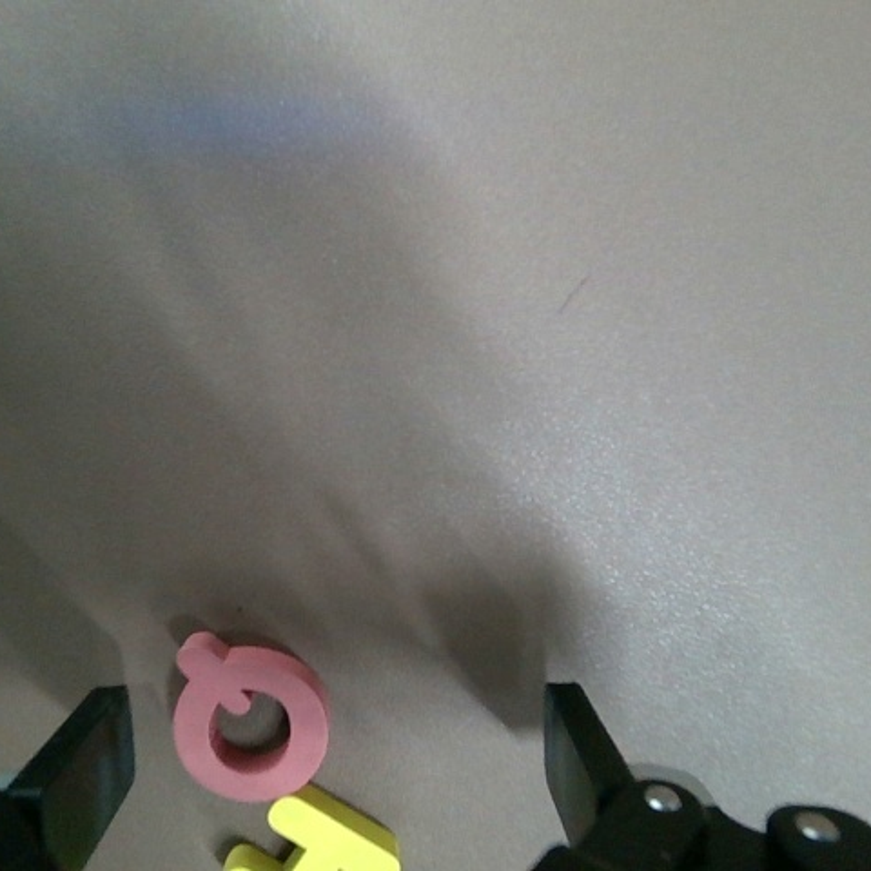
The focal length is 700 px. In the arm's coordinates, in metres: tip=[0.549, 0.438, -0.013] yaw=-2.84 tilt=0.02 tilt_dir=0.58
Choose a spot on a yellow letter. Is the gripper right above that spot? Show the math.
Yellow letter: at (318, 839)
Going straight down, the gripper lands at: (338, 694)
Error right in the image ≈ -0.004 m
Error up in the image ≈ -0.025 m
Image right, in the arm's axes = (cos(yaw), sin(yaw)) = (cos(-2.84), sin(-2.84)) = (-0.955, -0.297)
Image up, in the arm's axes = (-sin(yaw), cos(yaw)) = (0.297, -0.955)
Move = error right * image right + error up * image up = -0.004 * (-0.955, -0.297) + (-0.025) * (0.297, -0.955) = (-0.004, 0.025) m
Target = tip + move = (0.549, 0.438) + (-0.004, 0.025) = (0.545, 0.463) m
Distance to move = sqrt((-0.004)^2 + 0.025^2) = 0.025 m
Lined up (within 0.02 m)? 0.025 >= 0.02, so no
